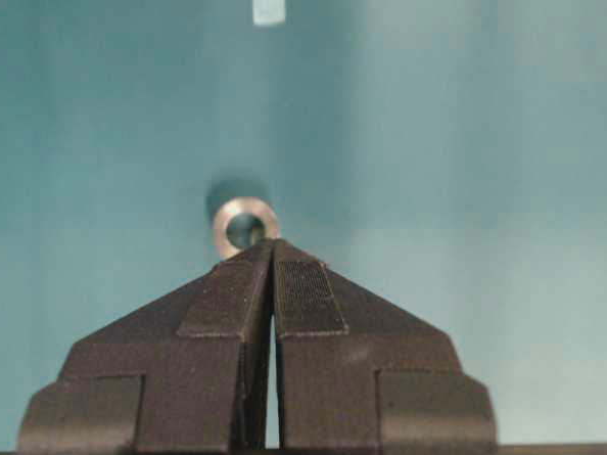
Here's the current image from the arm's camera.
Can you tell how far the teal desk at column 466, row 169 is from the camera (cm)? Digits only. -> 23.4
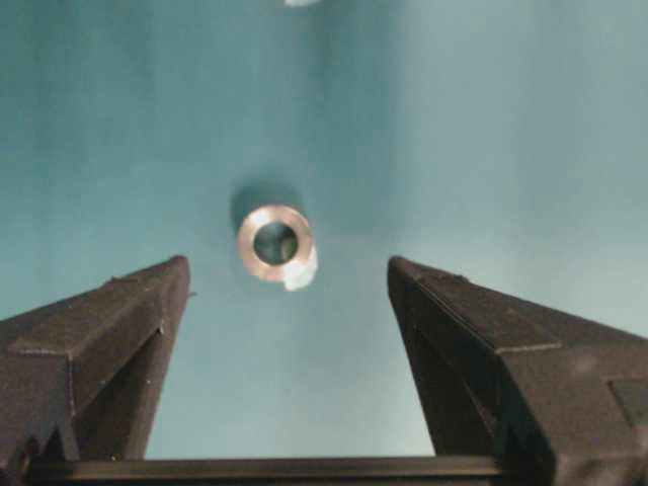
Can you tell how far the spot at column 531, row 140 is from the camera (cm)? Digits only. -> 19.7
